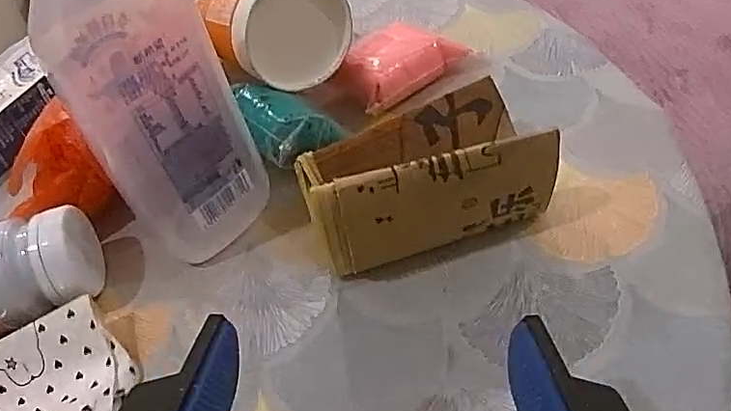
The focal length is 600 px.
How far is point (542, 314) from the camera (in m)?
0.192
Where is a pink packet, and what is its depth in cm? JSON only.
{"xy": [398, 59], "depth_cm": 26.9}
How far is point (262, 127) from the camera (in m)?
0.233
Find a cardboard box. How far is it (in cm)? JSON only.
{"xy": [440, 173], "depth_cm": 18.0}
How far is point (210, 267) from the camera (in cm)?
23.4
